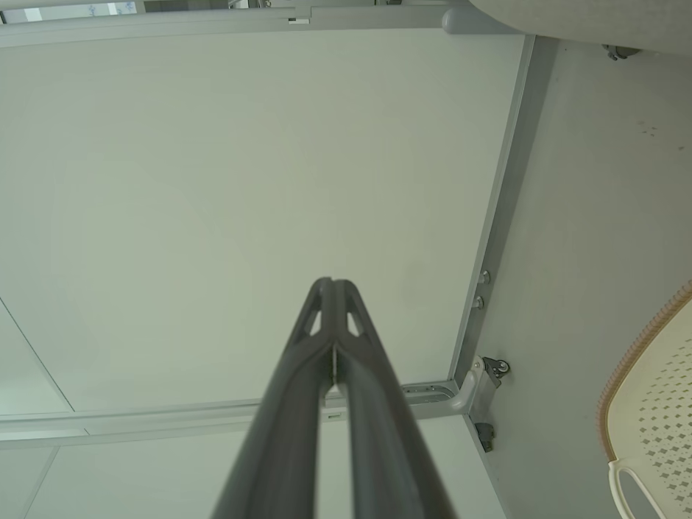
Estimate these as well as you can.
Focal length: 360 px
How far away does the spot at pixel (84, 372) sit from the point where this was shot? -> 947 millimeters.
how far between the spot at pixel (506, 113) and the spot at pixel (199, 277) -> 752 millimeters.
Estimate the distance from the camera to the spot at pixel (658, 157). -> 517 millimeters.
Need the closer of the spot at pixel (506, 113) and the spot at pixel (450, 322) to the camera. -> The spot at pixel (506, 113).
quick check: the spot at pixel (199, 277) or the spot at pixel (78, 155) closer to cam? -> The spot at pixel (78, 155).
